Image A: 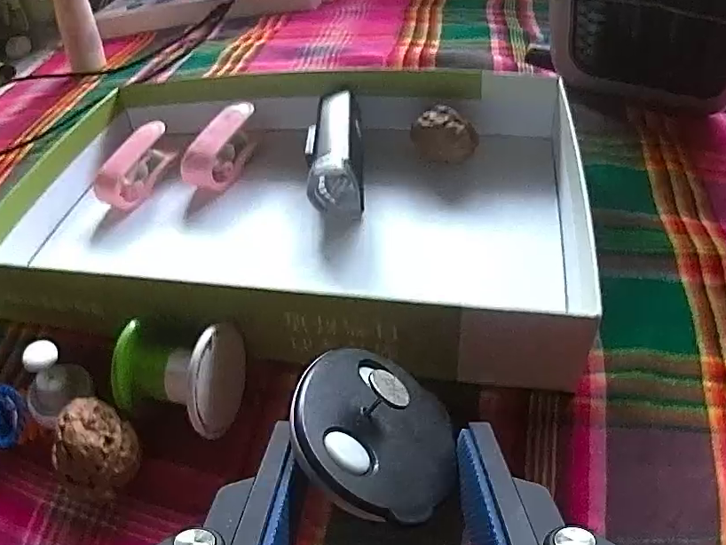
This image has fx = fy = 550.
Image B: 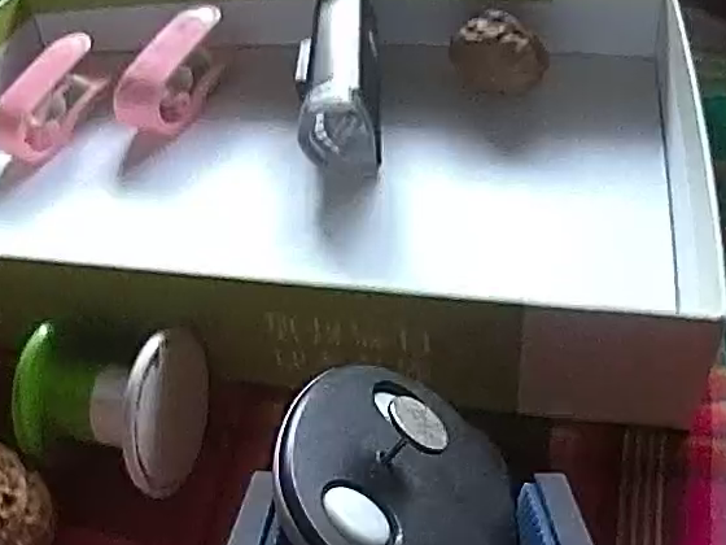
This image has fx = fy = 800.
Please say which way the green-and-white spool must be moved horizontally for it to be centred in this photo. right
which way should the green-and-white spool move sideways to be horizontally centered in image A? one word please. right
